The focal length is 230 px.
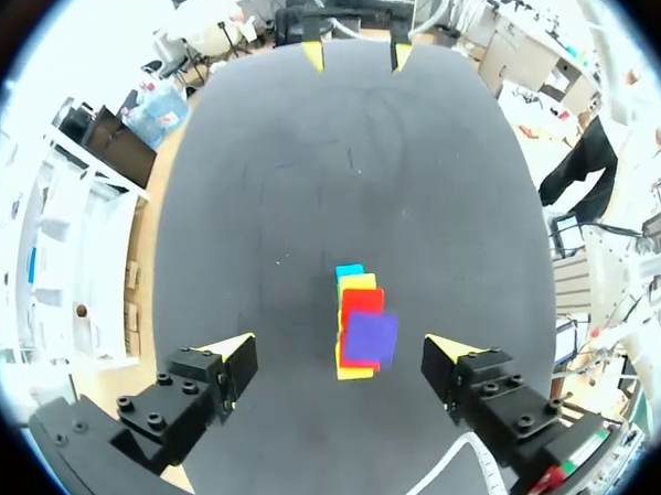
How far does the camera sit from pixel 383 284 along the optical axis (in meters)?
0.282

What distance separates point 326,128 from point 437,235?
24.0cm

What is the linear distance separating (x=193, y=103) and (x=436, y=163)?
2079 mm

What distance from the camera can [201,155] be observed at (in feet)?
1.179

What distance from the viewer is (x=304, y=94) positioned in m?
0.370

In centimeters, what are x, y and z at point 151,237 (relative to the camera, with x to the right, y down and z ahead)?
(-116.3, -7.3, 118.2)

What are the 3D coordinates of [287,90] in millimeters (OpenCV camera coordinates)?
(-87, -308, 377)

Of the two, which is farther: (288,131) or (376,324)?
(288,131)

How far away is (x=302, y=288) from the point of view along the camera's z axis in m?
0.290

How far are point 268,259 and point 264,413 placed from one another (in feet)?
0.723

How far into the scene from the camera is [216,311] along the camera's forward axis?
29.2cm

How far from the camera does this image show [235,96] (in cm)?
39.1

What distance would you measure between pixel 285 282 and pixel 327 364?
11.8 cm

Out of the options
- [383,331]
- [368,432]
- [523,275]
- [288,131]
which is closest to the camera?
[383,331]

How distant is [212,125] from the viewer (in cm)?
37.7

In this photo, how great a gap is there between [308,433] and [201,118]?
605mm

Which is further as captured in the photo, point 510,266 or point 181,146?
point 181,146

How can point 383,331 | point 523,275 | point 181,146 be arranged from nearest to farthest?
point 383,331 < point 523,275 < point 181,146

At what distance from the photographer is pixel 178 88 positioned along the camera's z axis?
1243 millimetres

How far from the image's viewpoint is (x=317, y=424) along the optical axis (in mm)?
245

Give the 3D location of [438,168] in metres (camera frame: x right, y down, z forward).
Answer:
(0.163, -0.122, 0.312)

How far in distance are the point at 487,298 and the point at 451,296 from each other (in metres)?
0.058

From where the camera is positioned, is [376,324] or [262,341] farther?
[262,341]
